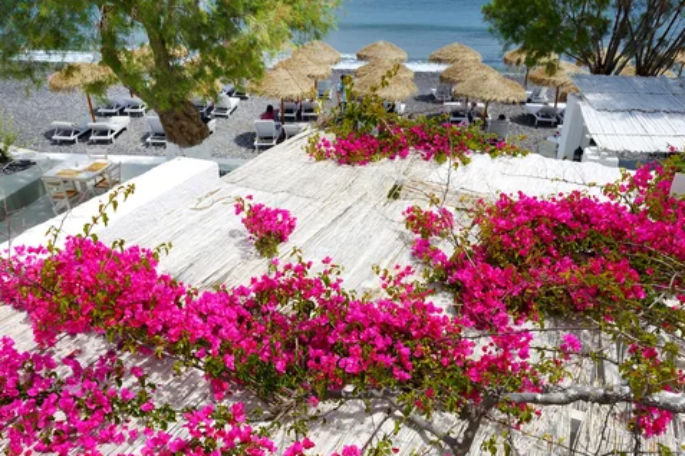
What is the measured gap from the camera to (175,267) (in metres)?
4.40

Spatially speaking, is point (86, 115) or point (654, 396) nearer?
point (654, 396)

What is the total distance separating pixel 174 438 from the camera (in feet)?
9.33

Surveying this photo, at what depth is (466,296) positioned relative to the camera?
13.1 feet

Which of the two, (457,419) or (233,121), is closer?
(457,419)

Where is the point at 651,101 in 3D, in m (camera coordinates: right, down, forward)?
(6.11, -2.51, 10.76)

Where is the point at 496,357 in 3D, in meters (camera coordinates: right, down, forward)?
(0.92, 0.78, 3.21)

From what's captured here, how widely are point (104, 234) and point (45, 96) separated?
2075 cm

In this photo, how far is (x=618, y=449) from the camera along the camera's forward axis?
2810 mm

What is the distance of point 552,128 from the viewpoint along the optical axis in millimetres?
19233

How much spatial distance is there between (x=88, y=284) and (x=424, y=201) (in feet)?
11.0

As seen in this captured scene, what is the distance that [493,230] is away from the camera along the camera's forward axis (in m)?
4.58

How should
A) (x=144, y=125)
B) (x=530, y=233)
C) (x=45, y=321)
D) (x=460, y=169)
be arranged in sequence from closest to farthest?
(x=45, y=321), (x=530, y=233), (x=460, y=169), (x=144, y=125)

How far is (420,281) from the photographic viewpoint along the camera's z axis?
14.2ft

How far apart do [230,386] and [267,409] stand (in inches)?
13.3

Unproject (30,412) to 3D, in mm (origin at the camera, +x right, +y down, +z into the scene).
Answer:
(-1682, 997, 2884)

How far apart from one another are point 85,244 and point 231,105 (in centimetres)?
1696

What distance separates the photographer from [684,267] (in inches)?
168

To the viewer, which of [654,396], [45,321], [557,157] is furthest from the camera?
[557,157]

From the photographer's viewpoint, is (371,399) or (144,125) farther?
(144,125)

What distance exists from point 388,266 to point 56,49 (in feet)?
28.9

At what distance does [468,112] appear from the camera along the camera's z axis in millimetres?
19509

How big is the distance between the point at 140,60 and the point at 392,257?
8144 mm
